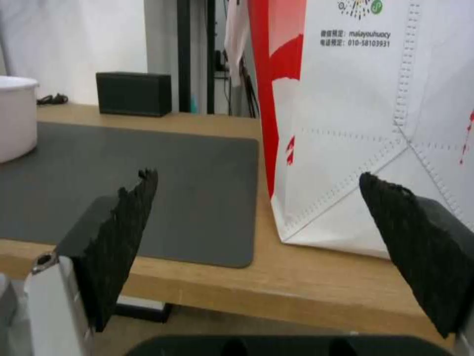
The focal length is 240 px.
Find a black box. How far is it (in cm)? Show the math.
Location: (126, 93)
Edge pixels: (97, 91), (170, 95)
Size in the image = √((170 − 97)² + (95 − 91)²) = 73 px
Actual size ≈ 22.5 cm
Distance = focal length × actual size ÷ size in the image = 240 × 22.5 ÷ 73 = 74.0 cm
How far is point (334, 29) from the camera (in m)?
0.217
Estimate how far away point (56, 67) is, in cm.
86.8
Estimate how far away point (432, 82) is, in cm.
20.4
